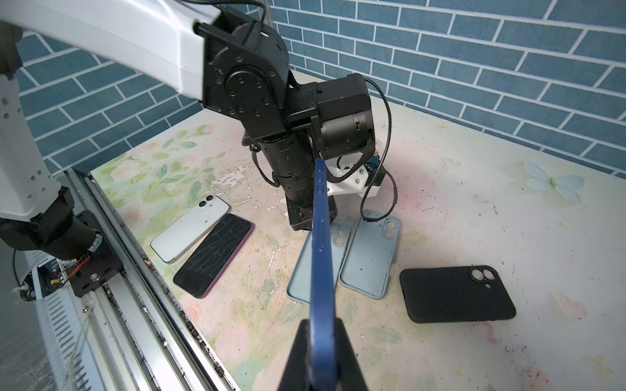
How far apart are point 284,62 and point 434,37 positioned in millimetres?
530

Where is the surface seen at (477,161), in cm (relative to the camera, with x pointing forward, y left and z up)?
(50.6, -36.5, 9.3)

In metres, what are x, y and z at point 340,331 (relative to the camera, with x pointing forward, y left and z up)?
(0.084, -0.008, -0.045)

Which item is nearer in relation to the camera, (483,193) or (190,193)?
(483,193)

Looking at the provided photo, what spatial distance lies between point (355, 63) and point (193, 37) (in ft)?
2.152

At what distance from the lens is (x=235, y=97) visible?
0.536 ft

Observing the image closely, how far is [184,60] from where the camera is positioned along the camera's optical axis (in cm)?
14.8

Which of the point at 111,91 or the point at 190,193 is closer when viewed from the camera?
the point at 190,193

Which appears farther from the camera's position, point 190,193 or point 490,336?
point 190,193

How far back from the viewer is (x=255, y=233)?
0.425 m

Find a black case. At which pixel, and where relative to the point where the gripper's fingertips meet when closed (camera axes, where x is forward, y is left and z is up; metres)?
[454, 294], offset (0.237, -0.205, -0.075)

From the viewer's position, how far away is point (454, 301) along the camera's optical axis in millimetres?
325

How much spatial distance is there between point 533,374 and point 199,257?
510mm

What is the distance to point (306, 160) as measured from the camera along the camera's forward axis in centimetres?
23.3

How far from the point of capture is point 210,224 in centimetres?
43.5

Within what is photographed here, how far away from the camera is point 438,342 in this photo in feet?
0.999

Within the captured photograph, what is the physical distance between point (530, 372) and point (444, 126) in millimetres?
505

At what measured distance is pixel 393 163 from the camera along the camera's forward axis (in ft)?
1.694
